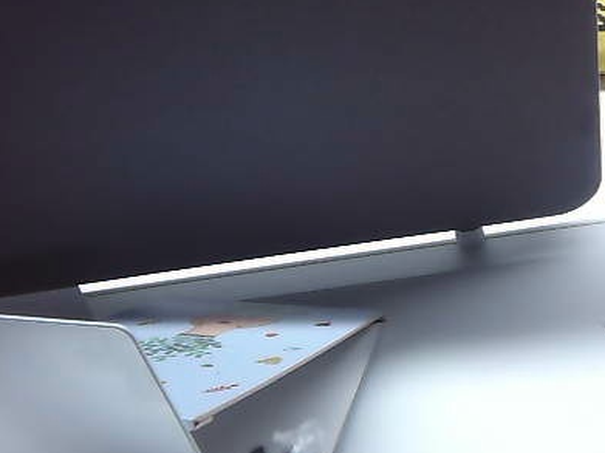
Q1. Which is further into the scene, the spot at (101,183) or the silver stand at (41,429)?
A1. the spot at (101,183)

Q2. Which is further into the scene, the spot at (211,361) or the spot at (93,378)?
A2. the spot at (211,361)

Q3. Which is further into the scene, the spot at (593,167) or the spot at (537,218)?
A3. the spot at (537,218)

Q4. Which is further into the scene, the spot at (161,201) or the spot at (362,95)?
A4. the spot at (161,201)

